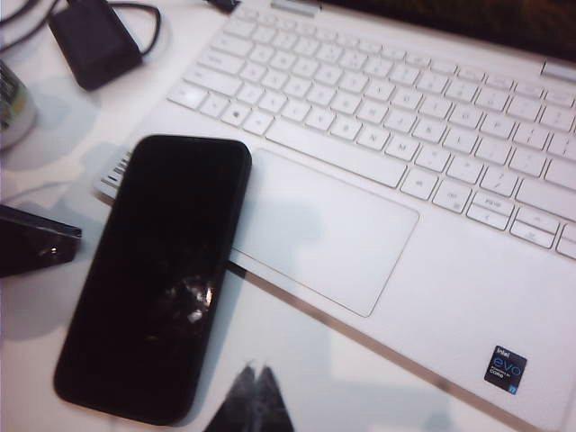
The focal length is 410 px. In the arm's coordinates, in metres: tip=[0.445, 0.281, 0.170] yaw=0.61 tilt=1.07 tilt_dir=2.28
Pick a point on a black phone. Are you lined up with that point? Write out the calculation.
Black phone: at (132, 353)
Spot straight below the gripper: (323, 411)
Offset right in the image ~ -0.099 m
Offset up in the image ~ 0.026 m
Image right, in the arm's axes = (cos(yaw), sin(yaw)) = (cos(0.61), sin(0.61)) = (0.820, 0.573)
Image up, in the arm's axes = (-sin(yaw), cos(yaw)) = (-0.573, 0.820)
Move = offset right * image right + offset up * image up = -0.099 * (0.820, 0.573) + 0.026 * (-0.573, 0.820) = (-0.096, -0.035) m
New position = tip + move = (0.445, 0.281) + (-0.096, -0.035) = (0.349, 0.246) m
Distance to move = sqrt((-0.096)**2 + (-0.035)**2) = 0.102 m
Lined up (within 0.02 m)? 0.102 >= 0.02, so no
